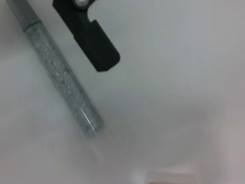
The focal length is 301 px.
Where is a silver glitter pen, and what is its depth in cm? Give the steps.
Position in the image: (58, 70)
Opposite edges: (43, 64), (61, 53)
Apparent size = sqrt((61 - 43)^2 + (64 - 53)^2) = 21 px
True size: about 1.4 cm
Distance from the camera = focal length * true size / apparent size = 301 * 1.4 / 21 = 20.1 cm
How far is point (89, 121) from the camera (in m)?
0.186
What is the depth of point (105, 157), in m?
0.195
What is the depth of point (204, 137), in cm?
19.9
